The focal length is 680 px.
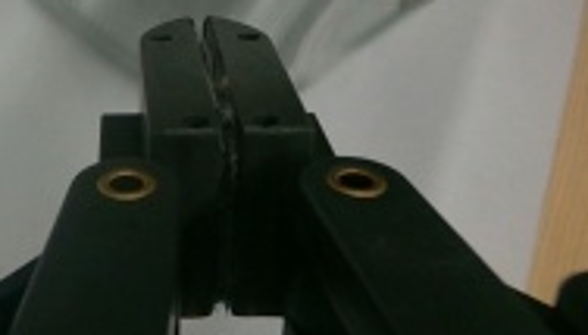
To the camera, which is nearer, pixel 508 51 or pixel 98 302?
pixel 98 302

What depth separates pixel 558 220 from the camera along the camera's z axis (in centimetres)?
19.5

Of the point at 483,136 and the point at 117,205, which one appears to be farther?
the point at 483,136

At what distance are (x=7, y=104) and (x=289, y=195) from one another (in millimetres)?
77

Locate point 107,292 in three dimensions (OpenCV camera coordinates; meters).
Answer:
(-0.016, 0.011, 0.060)

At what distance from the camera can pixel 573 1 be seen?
8.78 inches

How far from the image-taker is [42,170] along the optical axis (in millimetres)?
134

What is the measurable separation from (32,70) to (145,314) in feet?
0.32

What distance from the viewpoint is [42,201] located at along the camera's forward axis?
0.13 m

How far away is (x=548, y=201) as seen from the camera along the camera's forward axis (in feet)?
0.64

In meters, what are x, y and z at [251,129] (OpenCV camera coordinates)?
(-0.005, -0.005, 0.083)

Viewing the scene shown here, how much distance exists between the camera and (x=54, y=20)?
0.468 ft

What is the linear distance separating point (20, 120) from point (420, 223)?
3.65 inches

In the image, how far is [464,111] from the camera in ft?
0.62

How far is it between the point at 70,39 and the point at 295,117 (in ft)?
0.26

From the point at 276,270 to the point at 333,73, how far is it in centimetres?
9.3

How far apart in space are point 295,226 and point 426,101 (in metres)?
0.11

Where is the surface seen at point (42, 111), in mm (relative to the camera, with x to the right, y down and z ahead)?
(-53, -11, 137)

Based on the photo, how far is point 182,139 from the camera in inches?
3.23

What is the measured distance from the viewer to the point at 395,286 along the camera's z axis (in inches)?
2.53
